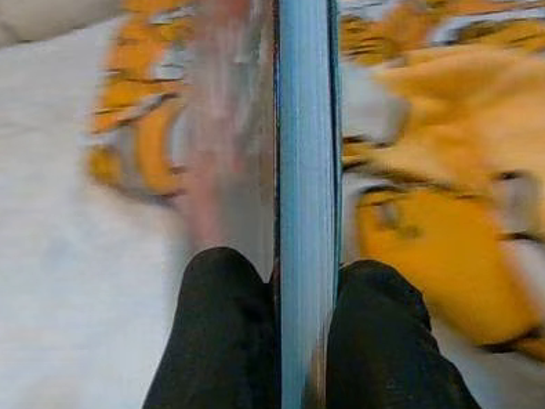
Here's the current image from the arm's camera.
point [20, 84] or the book at [298, 113] nearer to camera
(A) the book at [298, 113]
(B) point [20, 84]
(A) the book at [298, 113]
I need the actual distance from the book at [298, 113] to point [174, 375], not the on-screen one.
(A) 2.6 centimetres
(B) 4.3 centimetres
(B) 4.3 centimetres
How far from the camera would you say point [536, 156] is?
(A) 21.2 centimetres
(B) 35.2 centimetres
(C) 58.4 centimetres
(B) 35.2 centimetres
Point [104, 395] is how far from the camera?
(A) 35.0 centimetres
(B) 16.4 centimetres
(C) 23.9 centimetres
(A) 35.0 centimetres
